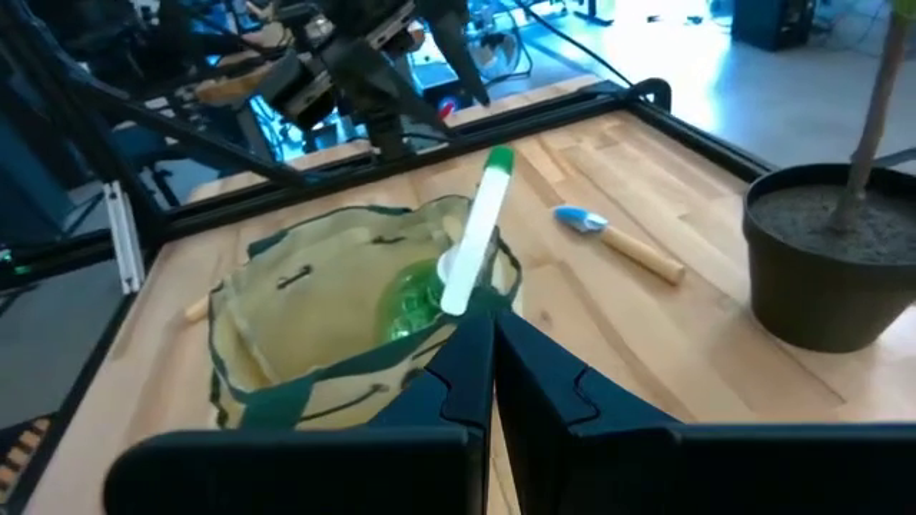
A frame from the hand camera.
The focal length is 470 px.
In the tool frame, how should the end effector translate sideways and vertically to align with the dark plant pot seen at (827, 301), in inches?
Right: 9.0 inches / down: 3.0 inches
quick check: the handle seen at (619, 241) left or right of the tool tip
Right
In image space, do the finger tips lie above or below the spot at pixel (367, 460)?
Above
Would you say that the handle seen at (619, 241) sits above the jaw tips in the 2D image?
Yes
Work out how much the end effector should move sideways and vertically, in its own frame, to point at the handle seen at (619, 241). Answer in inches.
Right: 5.9 inches / down: 3.6 inches
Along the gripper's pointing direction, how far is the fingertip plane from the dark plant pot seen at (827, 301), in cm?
About 17.1 centimetres
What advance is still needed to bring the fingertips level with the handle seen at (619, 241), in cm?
About 33.9 centimetres
